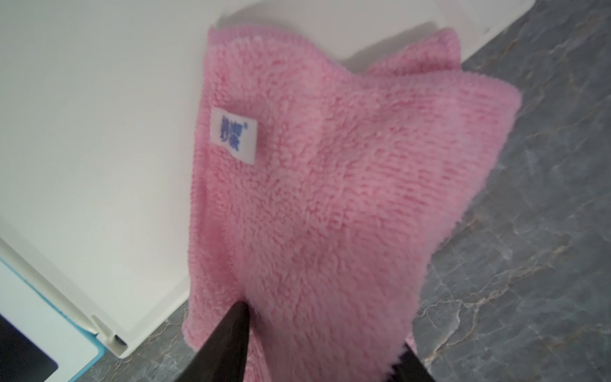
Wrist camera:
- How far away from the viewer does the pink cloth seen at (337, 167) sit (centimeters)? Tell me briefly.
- Close to 6 cm.
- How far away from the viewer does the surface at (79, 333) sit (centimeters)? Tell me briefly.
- Close to 13 cm.
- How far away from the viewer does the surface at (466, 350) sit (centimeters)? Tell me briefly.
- Close to 13 cm.
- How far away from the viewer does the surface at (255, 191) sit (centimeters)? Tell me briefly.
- Close to 7 cm.
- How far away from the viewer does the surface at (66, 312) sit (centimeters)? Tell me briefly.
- Close to 13 cm.
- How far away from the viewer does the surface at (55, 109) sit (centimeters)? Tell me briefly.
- Close to 10 cm.
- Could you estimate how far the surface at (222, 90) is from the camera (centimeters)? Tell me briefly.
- Looks like 8 cm.
